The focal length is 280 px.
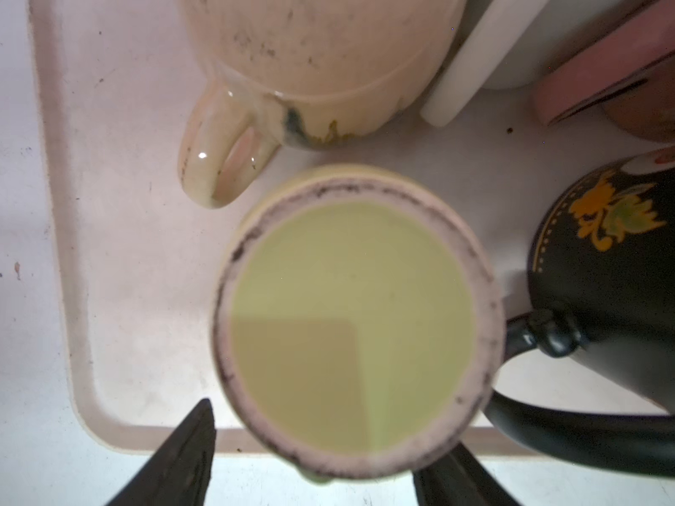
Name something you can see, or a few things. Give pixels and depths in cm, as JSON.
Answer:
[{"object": "tray", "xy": [60, 245], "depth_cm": 14.7}, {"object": "green mug", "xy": [354, 324], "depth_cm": 5.6}]

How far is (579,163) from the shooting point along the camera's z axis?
6.19 inches

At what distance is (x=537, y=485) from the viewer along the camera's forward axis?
173mm

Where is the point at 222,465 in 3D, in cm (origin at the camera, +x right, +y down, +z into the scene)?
(-7.1, 12.3, 16.8)

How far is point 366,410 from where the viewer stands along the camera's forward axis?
5.8 centimetres

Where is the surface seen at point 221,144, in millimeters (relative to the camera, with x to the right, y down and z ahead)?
(-41, -36, 95)

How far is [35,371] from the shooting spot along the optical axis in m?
0.16

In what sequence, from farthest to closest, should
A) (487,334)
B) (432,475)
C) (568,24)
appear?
(568,24)
(432,475)
(487,334)

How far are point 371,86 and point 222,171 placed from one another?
0.06m

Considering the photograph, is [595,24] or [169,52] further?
[169,52]

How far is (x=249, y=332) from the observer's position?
0.06 metres

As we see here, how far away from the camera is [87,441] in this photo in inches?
6.49

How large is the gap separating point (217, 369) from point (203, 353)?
122 mm

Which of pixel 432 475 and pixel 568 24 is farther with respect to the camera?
pixel 568 24

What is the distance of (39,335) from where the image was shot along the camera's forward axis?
15.8 cm

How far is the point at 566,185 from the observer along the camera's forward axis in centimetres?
15.8

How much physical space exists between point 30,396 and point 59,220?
0.370ft

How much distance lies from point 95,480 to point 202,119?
0.23 m
